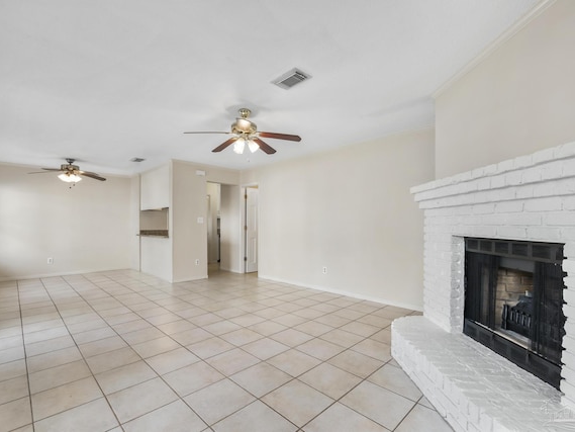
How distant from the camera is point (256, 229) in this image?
6.92 m

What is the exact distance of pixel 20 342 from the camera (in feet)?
9.15

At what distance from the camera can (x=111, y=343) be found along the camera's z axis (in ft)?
9.18

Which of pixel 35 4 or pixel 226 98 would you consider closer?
pixel 35 4

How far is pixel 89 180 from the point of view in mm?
6688

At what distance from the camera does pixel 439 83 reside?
8.58ft

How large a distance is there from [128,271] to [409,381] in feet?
22.0

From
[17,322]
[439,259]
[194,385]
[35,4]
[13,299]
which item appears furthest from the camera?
[13,299]

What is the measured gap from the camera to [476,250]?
2.28m

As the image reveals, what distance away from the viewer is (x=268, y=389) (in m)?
2.09

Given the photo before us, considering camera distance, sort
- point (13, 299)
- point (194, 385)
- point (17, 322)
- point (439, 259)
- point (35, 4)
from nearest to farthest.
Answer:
point (35, 4) < point (194, 385) < point (439, 259) < point (17, 322) < point (13, 299)

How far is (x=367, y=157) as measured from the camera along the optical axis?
174 inches

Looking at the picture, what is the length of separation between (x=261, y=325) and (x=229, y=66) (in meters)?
2.71

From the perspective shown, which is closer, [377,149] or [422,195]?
[422,195]

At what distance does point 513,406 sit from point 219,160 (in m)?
5.21

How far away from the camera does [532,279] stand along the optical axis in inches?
74.2

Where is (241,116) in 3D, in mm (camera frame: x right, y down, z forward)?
(-518, -1091, 3152)

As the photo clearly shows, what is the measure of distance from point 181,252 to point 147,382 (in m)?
3.75

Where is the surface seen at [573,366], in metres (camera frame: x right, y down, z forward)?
(1.34, 0.71, 1.42)

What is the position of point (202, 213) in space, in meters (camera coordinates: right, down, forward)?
(-1.80, -0.04, 6.00)

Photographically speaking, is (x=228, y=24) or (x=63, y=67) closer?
(x=228, y=24)

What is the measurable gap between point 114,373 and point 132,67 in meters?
2.45

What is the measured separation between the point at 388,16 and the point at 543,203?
1378 mm
